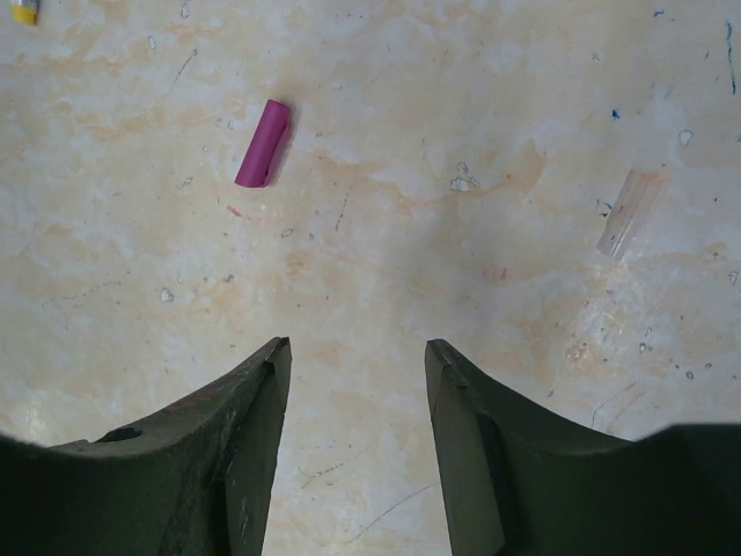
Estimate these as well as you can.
Question: Of the yellow cap @ <21, 17> or the purple pen cap @ <261, 161>, which would a right-moving sweep hit last?
(A) the yellow cap (B) the purple pen cap
Answer: B

Question: After a pan to centre the yellow cap @ <21, 17> that goes twice as far as needed, on which side of centre does the yellow cap @ <21, 17> end up, right or left?
(A) right (B) left
Answer: A

Question: A curtain is raised over the photo from its bottom edge. Which of the purple pen cap @ <261, 161> or the yellow cap @ <21, 17> gets covered first?
(A) the yellow cap (B) the purple pen cap
Answer: B

Question: Turn the image a quarter turn anticlockwise: which of the yellow cap @ <21, 17> or the purple pen cap @ <261, 161> is then nearer the right-hand edge?
(A) the purple pen cap (B) the yellow cap
Answer: A

